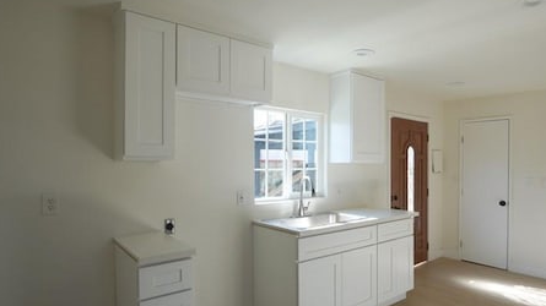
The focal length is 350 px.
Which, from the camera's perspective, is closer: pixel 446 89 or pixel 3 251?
pixel 3 251

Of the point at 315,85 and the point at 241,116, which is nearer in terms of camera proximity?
the point at 241,116

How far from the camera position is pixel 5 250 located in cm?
218

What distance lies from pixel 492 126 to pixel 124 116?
14.9 feet

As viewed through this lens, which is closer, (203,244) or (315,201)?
(203,244)

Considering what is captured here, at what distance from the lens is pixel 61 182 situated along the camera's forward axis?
2.34m

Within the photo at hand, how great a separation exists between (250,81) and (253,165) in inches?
30.1

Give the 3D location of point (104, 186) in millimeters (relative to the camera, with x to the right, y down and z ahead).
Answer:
(-1106, 229, 2472)

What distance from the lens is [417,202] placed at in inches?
185

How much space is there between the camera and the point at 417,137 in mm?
4726

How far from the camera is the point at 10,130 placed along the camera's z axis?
7.27ft

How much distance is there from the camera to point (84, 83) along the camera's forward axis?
2.44 meters

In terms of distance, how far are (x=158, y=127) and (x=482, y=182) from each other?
4.35 m

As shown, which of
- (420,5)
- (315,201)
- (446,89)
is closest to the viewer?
(420,5)

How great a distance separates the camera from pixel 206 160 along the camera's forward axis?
2.93m

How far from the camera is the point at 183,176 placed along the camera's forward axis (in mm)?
2808

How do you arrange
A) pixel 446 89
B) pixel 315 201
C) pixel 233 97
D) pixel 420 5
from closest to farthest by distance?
pixel 420 5
pixel 233 97
pixel 315 201
pixel 446 89

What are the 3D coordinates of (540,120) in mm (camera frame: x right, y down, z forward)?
(3383, -413, 4152)

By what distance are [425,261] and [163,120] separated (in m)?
4.11

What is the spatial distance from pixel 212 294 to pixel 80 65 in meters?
1.94

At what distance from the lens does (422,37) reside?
2.62 metres

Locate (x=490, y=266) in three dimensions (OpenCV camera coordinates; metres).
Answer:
(3.00, 1.57, 4.54)

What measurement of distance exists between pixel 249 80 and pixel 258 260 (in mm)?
1519
